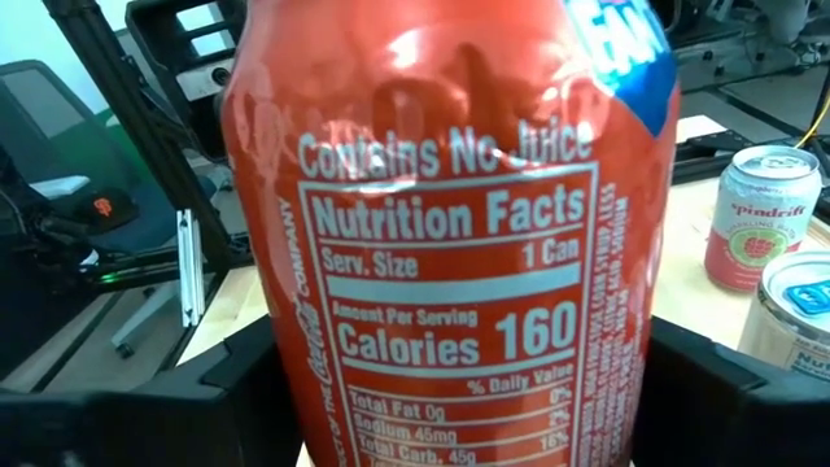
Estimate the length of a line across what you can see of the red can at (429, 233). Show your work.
True span ~ 6.0 cm
Edge pixels: (250, 233), (660, 233)
Span in pixels = 660 - 250 = 410 px
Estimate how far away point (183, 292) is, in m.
0.543
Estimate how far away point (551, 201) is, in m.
0.050
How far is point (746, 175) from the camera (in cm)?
34.0
